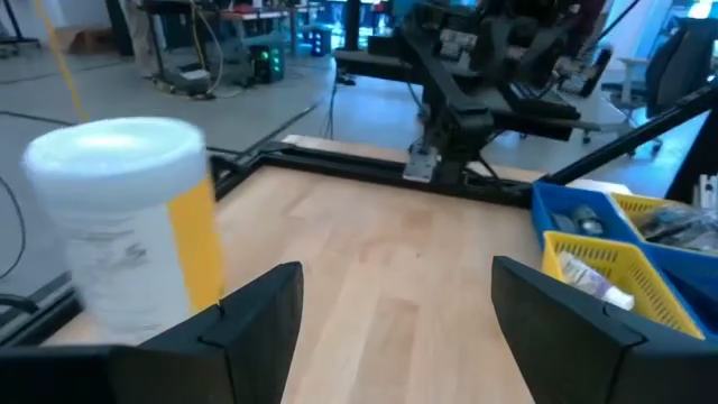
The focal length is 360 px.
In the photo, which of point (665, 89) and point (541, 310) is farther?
point (665, 89)

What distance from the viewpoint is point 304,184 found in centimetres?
66.3

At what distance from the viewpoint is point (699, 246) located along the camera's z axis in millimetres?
455

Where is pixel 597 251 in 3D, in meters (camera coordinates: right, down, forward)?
(0.298, 0.058, 0.457)

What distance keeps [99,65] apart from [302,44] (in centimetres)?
283.2

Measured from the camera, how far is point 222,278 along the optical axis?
318 millimetres

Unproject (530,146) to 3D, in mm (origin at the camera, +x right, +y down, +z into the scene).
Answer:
(1421, -502, 3061)

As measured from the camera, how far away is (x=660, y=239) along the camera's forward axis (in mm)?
476

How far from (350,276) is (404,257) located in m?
0.09

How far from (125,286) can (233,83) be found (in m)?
4.81

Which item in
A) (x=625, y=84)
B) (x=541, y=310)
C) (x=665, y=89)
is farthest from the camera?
(x=625, y=84)

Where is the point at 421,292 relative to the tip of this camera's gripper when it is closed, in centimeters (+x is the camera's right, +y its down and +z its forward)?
(6.1, 8.5, 32.9)

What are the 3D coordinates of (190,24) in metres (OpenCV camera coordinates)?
(-1.987, -2.100, 4.163)

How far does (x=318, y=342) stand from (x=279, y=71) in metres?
4.92

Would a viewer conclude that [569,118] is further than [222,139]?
No

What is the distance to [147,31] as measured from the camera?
446.2cm

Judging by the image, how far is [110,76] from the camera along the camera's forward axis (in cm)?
448.3

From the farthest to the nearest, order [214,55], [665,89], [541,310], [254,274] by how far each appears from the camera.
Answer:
[214,55] > [665,89] > [254,274] > [541,310]

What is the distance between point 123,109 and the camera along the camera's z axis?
346.8cm

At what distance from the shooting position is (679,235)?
1.545ft

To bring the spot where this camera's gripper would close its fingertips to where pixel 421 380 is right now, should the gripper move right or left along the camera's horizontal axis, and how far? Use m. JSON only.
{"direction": "right", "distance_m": 0.045}

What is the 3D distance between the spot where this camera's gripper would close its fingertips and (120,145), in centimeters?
21.8

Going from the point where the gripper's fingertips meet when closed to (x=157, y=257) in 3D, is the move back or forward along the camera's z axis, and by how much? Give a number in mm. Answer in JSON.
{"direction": "forward", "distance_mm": 136}

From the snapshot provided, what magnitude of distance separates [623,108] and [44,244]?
4.48 m

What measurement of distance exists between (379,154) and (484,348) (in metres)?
0.50

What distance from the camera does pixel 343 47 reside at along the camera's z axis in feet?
3.82

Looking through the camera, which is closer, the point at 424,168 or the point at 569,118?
the point at 424,168
